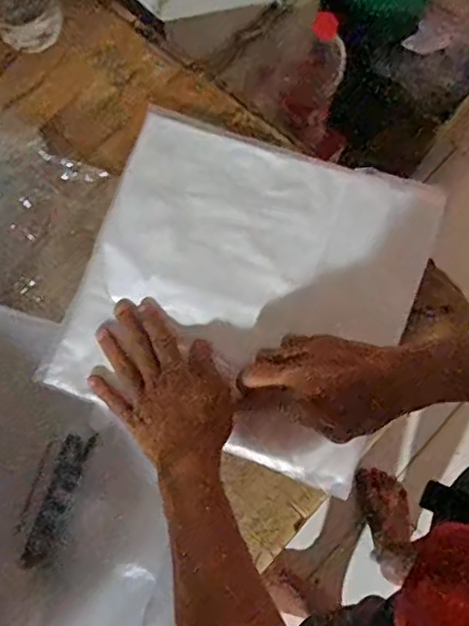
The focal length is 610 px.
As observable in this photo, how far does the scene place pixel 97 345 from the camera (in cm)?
54.6

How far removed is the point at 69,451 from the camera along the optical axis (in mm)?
531

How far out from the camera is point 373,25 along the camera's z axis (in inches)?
49.37

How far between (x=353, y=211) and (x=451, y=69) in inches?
35.03

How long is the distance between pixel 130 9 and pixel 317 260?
34.3 centimetres

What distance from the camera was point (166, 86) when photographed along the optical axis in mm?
646

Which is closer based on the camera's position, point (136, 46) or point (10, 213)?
point (10, 213)

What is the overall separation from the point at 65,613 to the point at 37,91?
509mm

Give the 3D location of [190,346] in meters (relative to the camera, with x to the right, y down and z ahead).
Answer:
(-0.040, 0.031, 0.537)

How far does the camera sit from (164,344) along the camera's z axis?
53.2 cm

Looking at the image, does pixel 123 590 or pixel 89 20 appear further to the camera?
pixel 89 20

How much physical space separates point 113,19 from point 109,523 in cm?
50.6

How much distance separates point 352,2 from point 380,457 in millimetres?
926

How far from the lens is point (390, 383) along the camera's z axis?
18.11 inches

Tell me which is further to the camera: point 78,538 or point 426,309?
point 426,309

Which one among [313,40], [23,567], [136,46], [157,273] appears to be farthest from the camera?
[313,40]

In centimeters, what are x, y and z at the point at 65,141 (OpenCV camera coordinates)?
(-17.4, -17.5, 63.0)

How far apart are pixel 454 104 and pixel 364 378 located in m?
1.074

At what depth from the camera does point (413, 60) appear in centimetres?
129.6

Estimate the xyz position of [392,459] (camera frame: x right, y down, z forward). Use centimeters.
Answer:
(33.8, 31.8, 130.0)

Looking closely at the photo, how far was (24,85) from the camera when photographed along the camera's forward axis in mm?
651

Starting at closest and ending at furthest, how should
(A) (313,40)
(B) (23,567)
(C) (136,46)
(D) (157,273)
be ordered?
(B) (23,567) < (D) (157,273) < (C) (136,46) < (A) (313,40)

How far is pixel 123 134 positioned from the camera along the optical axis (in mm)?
628
